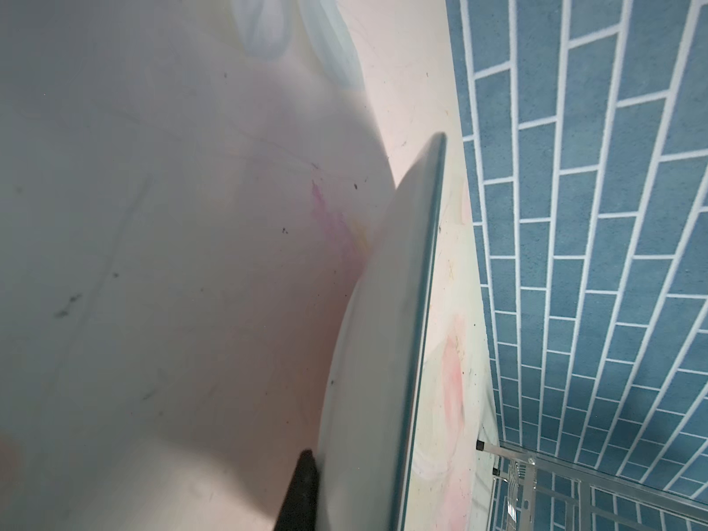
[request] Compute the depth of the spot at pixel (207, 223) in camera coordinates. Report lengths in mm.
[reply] Around 92 mm.
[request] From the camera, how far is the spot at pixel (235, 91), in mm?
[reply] Around 102 mm.
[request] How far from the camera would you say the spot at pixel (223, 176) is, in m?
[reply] Around 0.097 m.
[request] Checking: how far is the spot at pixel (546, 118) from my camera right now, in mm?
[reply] Around 351 mm.
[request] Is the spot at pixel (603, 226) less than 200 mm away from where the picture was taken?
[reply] No.
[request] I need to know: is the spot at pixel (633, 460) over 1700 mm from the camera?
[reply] No.
